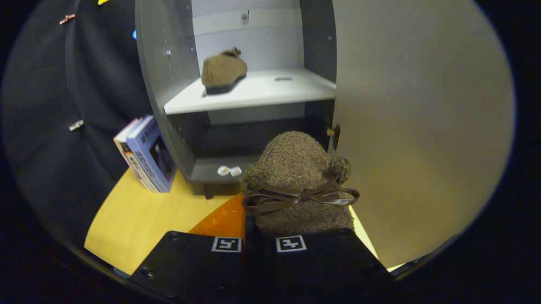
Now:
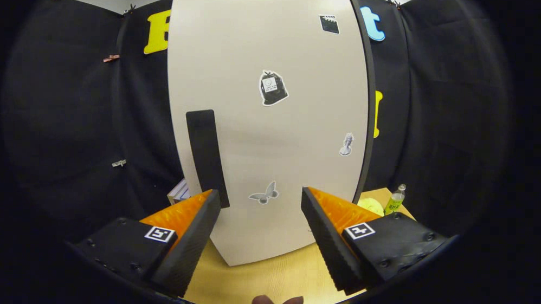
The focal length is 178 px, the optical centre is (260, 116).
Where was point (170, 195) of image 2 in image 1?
[117, 138]
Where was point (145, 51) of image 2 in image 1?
[99, 1]
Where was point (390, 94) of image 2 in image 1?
hidden
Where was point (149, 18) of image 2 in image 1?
out of view
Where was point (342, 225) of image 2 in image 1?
on the gripper
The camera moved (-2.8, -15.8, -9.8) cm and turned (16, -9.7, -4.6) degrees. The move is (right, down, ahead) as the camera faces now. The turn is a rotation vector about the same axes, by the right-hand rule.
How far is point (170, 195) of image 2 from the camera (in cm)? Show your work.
Match in image 1: (117, 138)
Lens distortion: too large to triangulate
Estimated depth ~ 49.6 cm
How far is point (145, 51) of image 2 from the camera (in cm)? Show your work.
Match in image 1: (99, 1)
Lens distortion: too large to triangulate
Estimated depth ~ 77.6 cm
